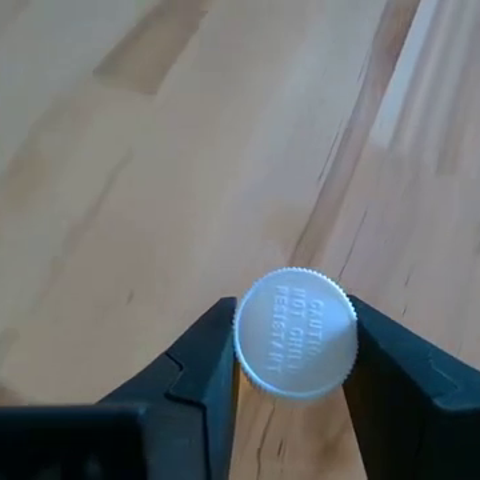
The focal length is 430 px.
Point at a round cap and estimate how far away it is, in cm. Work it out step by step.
Pixel: (296, 332)
Opposite edges: (295, 267), (295, 399)
Size in the image = 399 - 267 = 132 px
Real size ≈ 2.6 cm
Depth = focal length · real size / size in the image = 430 · 2.6 / 132 = 8.5 cm
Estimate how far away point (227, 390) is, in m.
0.080
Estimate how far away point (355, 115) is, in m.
0.189
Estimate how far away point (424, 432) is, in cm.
6.1
